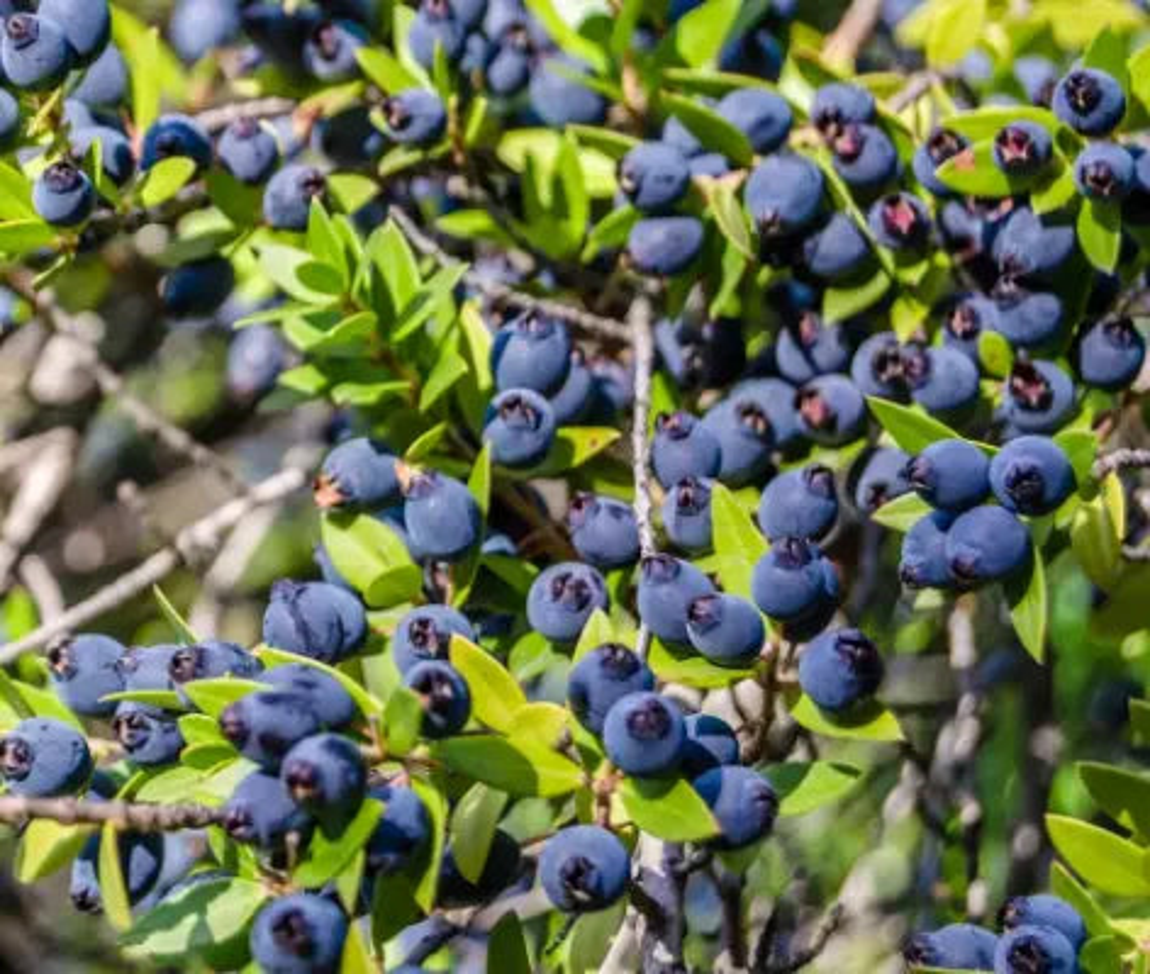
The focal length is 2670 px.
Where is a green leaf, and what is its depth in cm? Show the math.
Location: (510, 765)
Edges: (432, 748), (581, 780)
Size in pixels = √((581 − 432)² + (780 − 748)²) = 152 px
Actual size ≈ 1.5 cm
Distance = focal length × actual size / size in pixels = 2670 × 1.5 / 152 = 26.3 cm
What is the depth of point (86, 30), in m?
0.298
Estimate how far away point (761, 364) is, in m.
0.321
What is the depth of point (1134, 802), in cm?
27.1
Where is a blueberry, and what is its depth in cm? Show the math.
Location: (315, 619)
Edges: (266, 609), (366, 631)
Size in pixels = √((366 − 266)² + (631 − 609)²) = 102 px
Actual size ≈ 1.0 cm
Distance = focal length × actual size / size in pixels = 2670 × 1.0 / 102 = 26.2 cm
